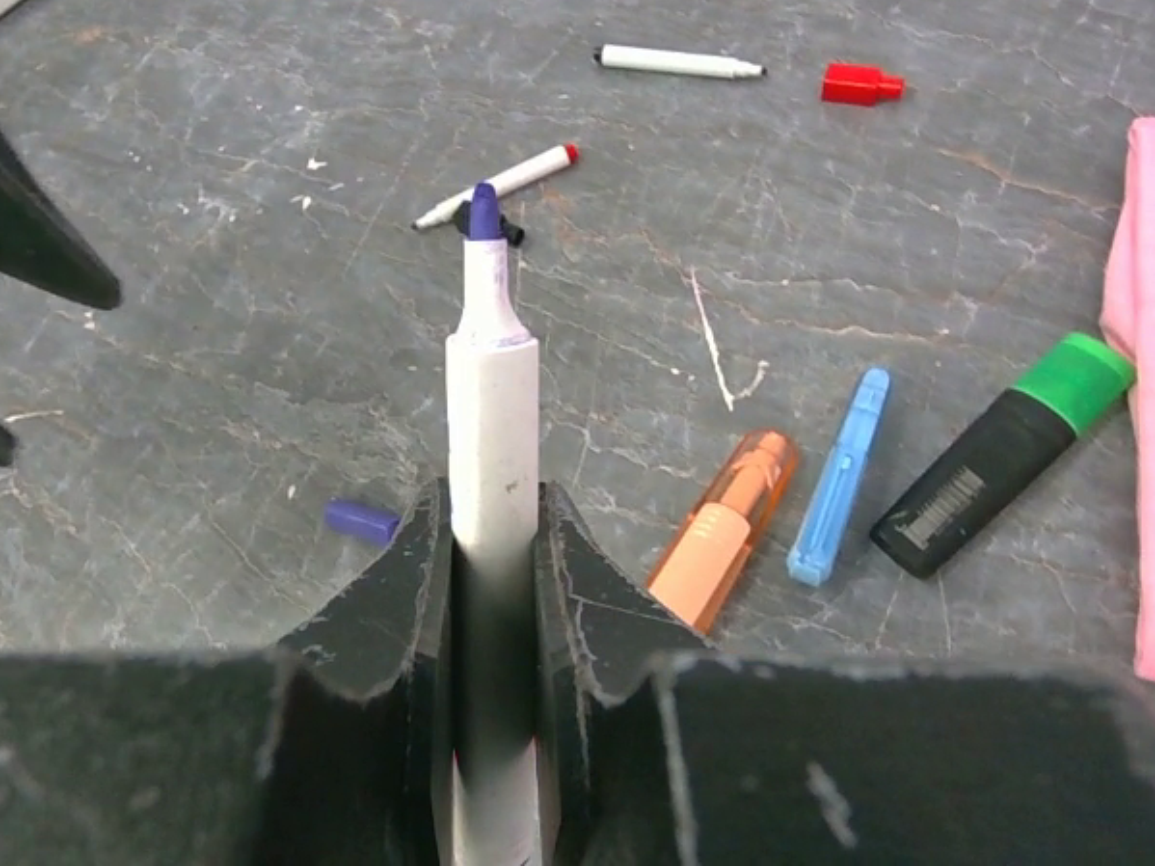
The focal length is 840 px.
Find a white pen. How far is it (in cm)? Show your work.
Pixel: (617, 56)
Edges: (594, 54), (767, 72)
Size in pixels = sqrt((767 - 594)**2 + (72 - 54)**2) = 174 px
Actual size ~ 8.4 cm
Distance from the camera = focal length * actual size / size in pixels = 840 * 8.4 / 174 = 40.6 cm
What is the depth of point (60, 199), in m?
0.48
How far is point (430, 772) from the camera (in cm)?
7.6
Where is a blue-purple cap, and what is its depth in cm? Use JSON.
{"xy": [357, 519], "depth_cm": 33.7}
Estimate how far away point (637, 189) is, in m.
0.38
